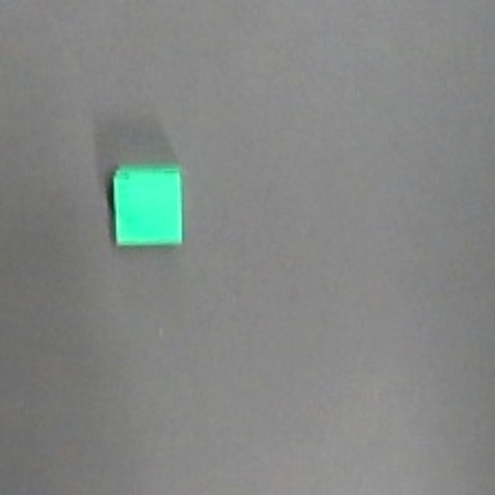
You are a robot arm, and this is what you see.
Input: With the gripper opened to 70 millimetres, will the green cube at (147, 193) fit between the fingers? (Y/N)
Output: Y
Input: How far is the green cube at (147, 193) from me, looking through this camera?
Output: roughly 467 millimetres
